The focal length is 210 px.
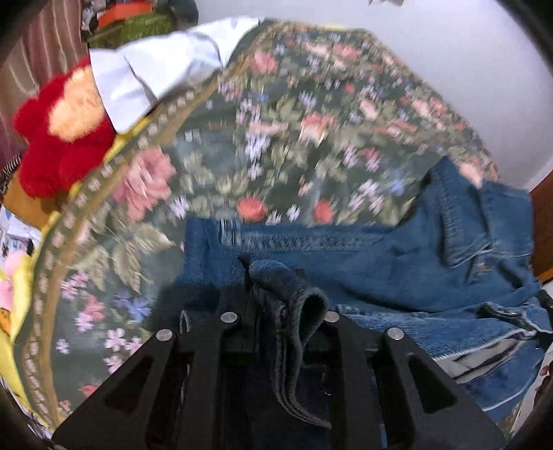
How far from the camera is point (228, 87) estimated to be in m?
0.233

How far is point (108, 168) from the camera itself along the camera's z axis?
0.460ft

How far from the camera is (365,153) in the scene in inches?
7.46

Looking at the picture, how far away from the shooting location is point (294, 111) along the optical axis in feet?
0.826

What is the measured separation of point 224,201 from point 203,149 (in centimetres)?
4.9

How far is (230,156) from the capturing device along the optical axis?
6.66 inches

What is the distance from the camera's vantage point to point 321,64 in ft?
0.970

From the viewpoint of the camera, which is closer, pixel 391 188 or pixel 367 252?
pixel 367 252

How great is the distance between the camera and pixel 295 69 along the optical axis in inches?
10.84

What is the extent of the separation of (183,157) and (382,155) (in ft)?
0.606

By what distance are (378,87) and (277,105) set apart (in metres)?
0.236

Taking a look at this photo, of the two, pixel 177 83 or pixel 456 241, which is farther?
pixel 177 83

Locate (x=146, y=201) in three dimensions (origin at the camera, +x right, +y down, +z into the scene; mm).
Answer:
(-96, -16, 135)

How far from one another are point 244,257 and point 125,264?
0.279 ft

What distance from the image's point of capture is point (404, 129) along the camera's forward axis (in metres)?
0.272

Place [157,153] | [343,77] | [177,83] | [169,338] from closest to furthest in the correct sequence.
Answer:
[169,338]
[157,153]
[177,83]
[343,77]

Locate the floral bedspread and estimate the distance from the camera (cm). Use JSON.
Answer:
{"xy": [276, 138], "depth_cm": 18.6}

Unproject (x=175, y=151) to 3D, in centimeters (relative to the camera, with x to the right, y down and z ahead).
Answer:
(-8.2, -5.8, 15.1)
